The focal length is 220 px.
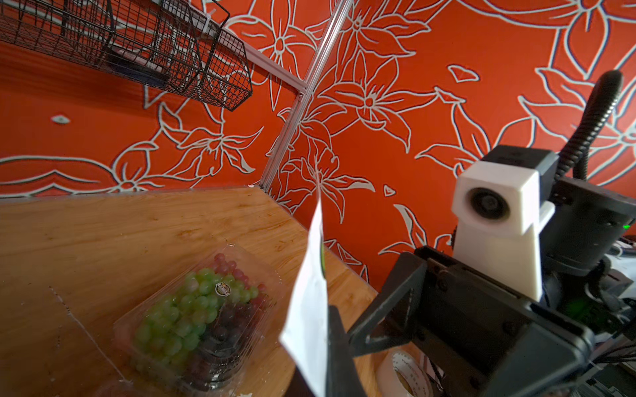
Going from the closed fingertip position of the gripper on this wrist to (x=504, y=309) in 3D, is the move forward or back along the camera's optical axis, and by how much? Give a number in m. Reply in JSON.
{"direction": "forward", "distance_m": 0.035}

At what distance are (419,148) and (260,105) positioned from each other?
0.52m

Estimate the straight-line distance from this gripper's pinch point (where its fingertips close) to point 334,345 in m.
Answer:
0.03

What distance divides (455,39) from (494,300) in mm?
729

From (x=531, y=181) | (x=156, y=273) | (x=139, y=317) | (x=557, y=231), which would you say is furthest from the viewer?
(x=156, y=273)

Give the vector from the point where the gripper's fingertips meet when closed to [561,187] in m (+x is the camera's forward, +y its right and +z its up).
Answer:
(0.037, 0.142, 0.053)

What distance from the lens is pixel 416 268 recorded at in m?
0.15

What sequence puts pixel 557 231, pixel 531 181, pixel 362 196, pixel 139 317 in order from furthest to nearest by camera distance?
pixel 362 196 → pixel 139 317 → pixel 557 231 → pixel 531 181

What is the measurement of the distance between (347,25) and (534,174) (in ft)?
2.74

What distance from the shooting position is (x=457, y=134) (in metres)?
0.64

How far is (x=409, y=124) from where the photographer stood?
0.69 m

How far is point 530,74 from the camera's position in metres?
0.56

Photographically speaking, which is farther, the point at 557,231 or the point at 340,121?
the point at 340,121

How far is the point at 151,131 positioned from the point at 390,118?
654mm

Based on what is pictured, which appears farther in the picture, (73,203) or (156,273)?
(73,203)

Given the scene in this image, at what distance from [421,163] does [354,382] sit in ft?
2.33

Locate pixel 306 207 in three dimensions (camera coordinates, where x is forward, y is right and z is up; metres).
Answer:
(0.884, -0.059, -0.059)

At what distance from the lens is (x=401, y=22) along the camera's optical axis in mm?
685

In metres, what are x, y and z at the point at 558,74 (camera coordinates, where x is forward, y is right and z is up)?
(0.538, 0.574, 0.267)

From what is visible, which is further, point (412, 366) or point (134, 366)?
point (412, 366)

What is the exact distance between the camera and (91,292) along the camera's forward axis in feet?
1.06

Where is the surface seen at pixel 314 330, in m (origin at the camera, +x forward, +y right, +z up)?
(0.074, -0.002, -0.043)

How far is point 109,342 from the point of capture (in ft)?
0.94

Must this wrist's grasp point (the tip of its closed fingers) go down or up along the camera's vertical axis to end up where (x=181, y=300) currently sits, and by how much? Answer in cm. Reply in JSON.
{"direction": "down", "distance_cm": 8.5}

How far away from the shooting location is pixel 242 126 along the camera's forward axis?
711 millimetres

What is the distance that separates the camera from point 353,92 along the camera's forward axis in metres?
0.77

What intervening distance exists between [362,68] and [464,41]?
0.950 feet
